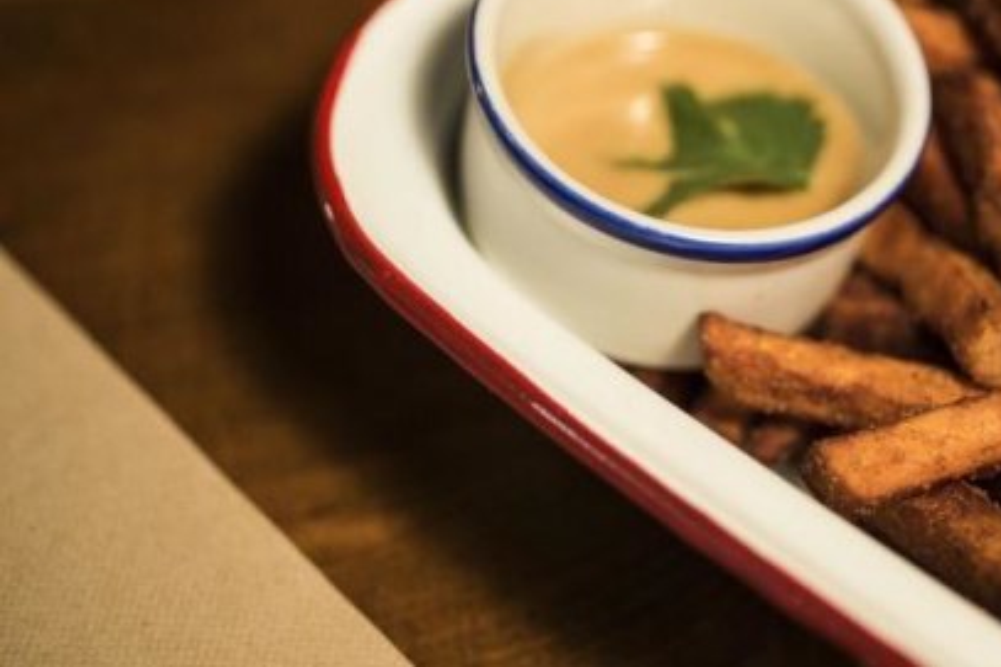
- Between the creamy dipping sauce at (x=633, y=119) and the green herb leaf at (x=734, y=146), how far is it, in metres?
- Best guess: 0.018 metres.
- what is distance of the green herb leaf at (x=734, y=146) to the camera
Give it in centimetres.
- About 33.3 centimetres from the camera.
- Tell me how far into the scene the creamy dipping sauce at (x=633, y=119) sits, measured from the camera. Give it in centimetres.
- Approximately 34.1 centimetres.
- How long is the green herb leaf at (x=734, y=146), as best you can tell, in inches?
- Around 1.2 inches, longest side.
